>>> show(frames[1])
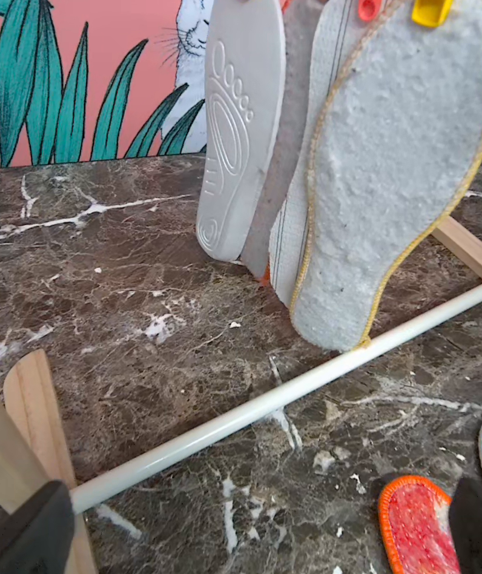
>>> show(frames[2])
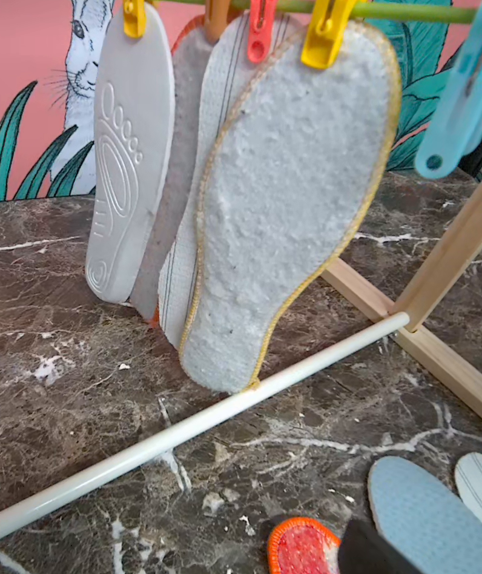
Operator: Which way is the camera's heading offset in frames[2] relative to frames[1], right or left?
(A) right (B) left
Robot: A
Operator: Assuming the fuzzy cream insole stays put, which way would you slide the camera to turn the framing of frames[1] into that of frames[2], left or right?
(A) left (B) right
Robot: B
